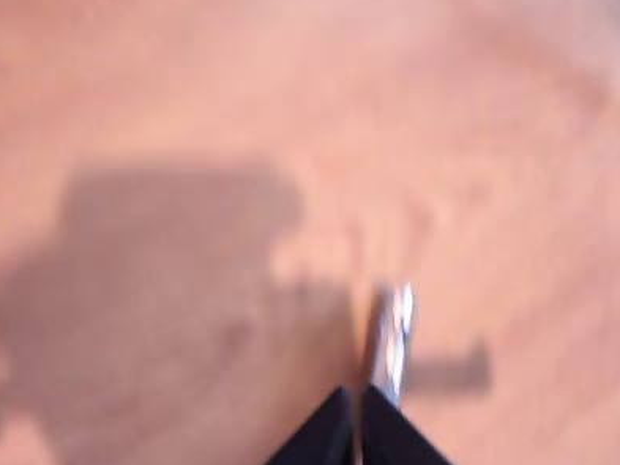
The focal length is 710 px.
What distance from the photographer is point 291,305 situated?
0.961 ft

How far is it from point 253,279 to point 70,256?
2.96 inches

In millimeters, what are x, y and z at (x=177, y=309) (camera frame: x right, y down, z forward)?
(-54, 32, 292)

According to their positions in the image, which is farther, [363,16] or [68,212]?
[363,16]

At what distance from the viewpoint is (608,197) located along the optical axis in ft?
1.01

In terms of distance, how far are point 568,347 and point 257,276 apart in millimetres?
132

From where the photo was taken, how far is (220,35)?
32.6 centimetres

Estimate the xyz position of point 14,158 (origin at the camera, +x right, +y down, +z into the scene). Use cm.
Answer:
(-12.4, -3.1, 30.8)

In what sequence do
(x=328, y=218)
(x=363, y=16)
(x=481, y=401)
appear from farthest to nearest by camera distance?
(x=363, y=16) → (x=328, y=218) → (x=481, y=401)

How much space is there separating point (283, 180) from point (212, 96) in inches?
1.95

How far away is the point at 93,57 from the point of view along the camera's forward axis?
1.055ft

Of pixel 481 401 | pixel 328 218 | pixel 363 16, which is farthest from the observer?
pixel 363 16

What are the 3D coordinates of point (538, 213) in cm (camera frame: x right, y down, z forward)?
(9.9, -0.8, 30.7)

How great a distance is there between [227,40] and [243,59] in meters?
0.01

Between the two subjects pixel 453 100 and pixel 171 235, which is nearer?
pixel 171 235

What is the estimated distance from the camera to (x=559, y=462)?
0.909 ft

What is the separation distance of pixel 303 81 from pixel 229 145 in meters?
0.04

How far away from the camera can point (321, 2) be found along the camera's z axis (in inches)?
13.06

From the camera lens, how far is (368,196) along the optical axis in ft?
1.01

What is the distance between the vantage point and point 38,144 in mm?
310

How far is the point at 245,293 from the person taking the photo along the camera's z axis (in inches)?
11.56

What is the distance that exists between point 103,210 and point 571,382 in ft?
0.68

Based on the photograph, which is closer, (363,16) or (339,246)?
(339,246)
